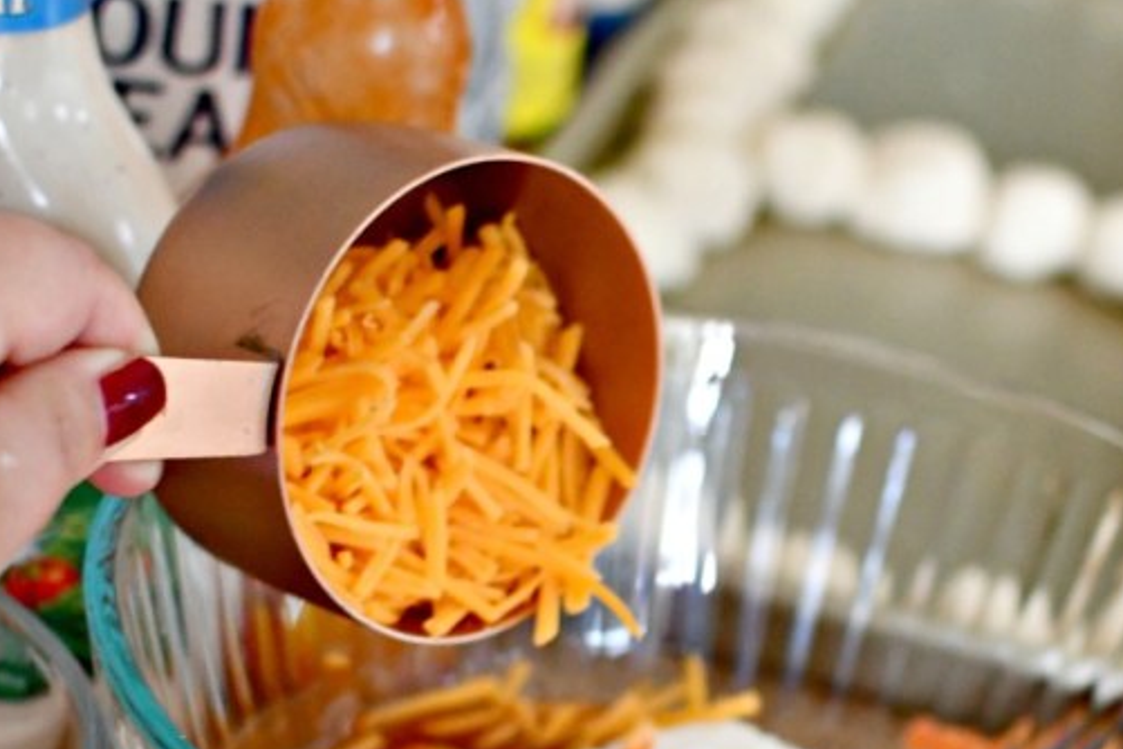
Who's farther from the camera here, the copper measuring cup at (281,276) or point (153,12)?
Point (153,12)

distance from camera to point (1052,546)?
Around 67.2 cm

how far away is point (996,12) from the camera in this shot
Around 109.8 cm

What's the depth to point (292,261)?
Around 51.0 cm

Please compute the straight-line distance between point (153,12) and the copper measuring cup at (281,276).
Around 13.8 cm

